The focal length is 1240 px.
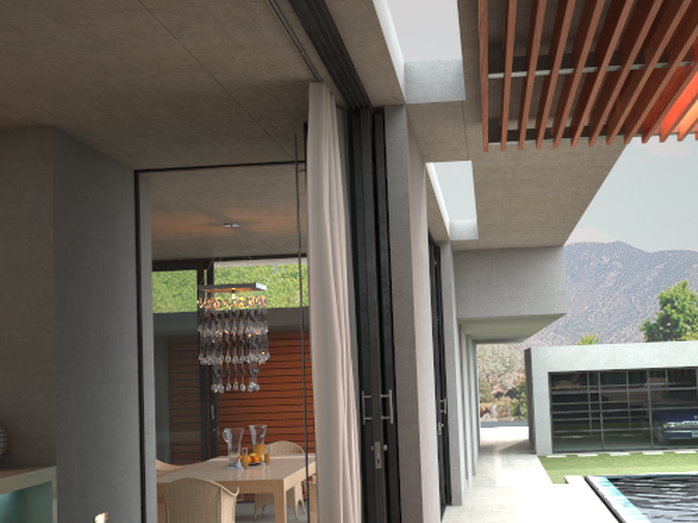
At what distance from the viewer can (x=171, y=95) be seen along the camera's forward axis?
6.86 metres

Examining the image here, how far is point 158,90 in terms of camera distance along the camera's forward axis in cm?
672

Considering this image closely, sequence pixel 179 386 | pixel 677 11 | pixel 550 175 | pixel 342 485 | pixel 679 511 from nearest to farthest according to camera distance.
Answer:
pixel 677 11, pixel 342 485, pixel 550 175, pixel 679 511, pixel 179 386

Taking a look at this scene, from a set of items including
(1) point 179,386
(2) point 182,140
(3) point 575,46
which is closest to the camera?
(3) point 575,46

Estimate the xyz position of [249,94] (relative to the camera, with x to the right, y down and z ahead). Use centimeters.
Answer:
(-55, -93, 690)

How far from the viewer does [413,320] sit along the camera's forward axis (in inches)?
283

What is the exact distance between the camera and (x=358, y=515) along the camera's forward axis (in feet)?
22.6

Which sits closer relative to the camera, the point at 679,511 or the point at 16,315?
the point at 16,315

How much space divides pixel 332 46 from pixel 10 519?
3326 mm

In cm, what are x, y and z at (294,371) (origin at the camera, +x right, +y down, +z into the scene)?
(-88, 178, 2009)

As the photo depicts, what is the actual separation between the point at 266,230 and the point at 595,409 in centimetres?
2032

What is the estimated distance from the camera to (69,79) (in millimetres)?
6392

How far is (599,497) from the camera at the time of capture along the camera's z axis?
15882 mm

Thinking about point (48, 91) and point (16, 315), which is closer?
point (48, 91)

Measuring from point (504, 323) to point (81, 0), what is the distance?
1561 centimetres

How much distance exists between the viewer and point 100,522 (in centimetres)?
808

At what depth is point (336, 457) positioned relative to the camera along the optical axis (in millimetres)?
6416

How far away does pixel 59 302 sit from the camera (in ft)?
24.7

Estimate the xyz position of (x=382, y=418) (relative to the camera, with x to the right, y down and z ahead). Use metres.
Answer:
(0.19, 0.89, 7.04)

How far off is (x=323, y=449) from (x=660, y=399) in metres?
26.9

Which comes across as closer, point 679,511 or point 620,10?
point 620,10

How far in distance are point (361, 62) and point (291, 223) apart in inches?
267

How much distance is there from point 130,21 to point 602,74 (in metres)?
2.23
